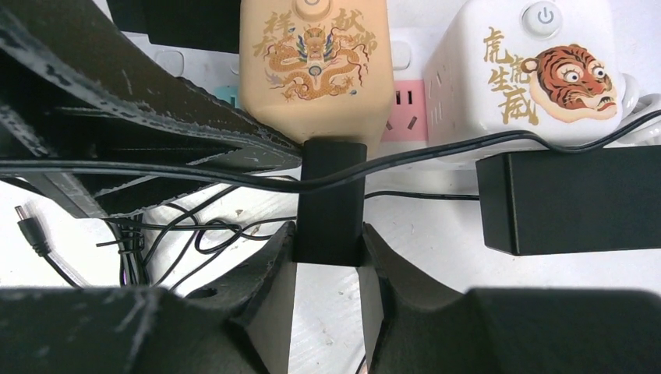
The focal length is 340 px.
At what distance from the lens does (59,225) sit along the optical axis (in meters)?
0.223

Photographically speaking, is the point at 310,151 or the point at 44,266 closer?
the point at 310,151

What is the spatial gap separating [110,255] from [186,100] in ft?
0.582

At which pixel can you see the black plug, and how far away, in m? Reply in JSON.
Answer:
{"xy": [331, 187], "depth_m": 0.128}

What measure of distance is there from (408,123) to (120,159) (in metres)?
0.146

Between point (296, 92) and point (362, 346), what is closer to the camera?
point (296, 92)

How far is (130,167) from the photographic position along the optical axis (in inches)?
4.08

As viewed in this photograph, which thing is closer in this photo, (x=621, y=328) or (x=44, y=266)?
(x=621, y=328)

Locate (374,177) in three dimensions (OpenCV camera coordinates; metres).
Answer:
(0.028, -0.008, 0.220)

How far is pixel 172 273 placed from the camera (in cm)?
22.4

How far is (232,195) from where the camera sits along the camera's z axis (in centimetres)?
22.1

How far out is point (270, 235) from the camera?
0.221 m

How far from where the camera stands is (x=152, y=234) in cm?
22.3

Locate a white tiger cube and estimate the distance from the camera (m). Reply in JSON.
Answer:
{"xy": [538, 70], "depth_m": 0.124}

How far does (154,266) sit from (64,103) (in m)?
0.161

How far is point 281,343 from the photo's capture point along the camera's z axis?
0.093 m

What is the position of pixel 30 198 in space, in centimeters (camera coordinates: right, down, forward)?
(-20.1, 0.6, 22.2)

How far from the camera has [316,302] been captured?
8.85 inches

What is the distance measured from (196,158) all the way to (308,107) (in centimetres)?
4.6
